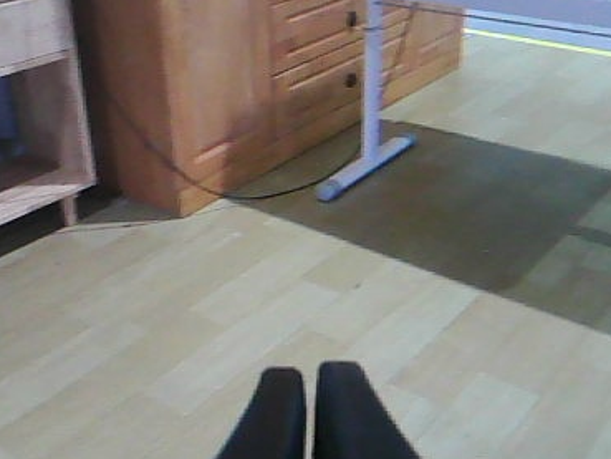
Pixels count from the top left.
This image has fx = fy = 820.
**In this picture, how far from the camera is the spot at (x=25, y=166)?**
2.18m.

**Tell me how far into the scene the spot at (x=65, y=244) sits, measured from the camera.**
2.05m.

**What's the depth of the spot at (x=267, y=217) in this frame?**
2.15m.

**the depth at the spot at (x=7, y=105)?**
2.21m.

**What's the distance to the spot at (x=590, y=247) from the camera position?**
1.97m.

